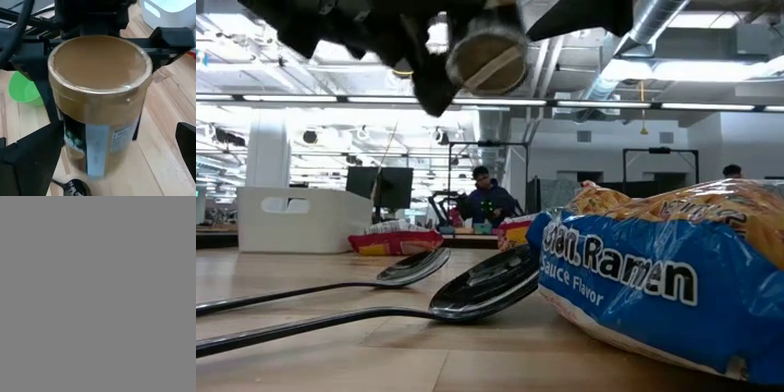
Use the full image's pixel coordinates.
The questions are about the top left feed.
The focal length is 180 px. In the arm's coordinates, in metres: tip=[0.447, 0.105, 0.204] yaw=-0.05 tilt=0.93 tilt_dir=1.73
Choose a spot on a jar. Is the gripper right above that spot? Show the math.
Jar: at (99, 103)
Going straight down, the gripper lands at: (121, 129)
Gap right in the picture ≈ -0.005 m
Gap up in the picture ≈ 0.002 m
Picture right, in the arm's axes = (cos(yaw), sin(yaw)) = (cos(-0.05), sin(-0.05)) = (0.999, -0.050)
Picture up, in the arm's axes = (-sin(yaw), cos(yaw)) = (0.050, 0.999)
Move = gap right × picture right + gap up × picture up = -0.005 × (0.999, -0.050) + 0.002 × (0.050, 0.999) = (-0.005, 0.002) m
Target = tip + move = (0.447, 0.105) + (-0.005, 0.002) = (0.442, 0.107) m
Length of the move = √((-0.005)² + 0.002²) = 0.005 m
Lined up (within 0.02 m)? 0.005 < 0.02, so yes
